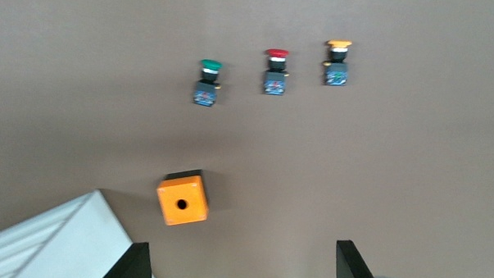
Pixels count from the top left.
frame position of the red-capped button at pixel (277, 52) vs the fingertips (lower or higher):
higher
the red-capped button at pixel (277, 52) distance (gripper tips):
428 millimetres
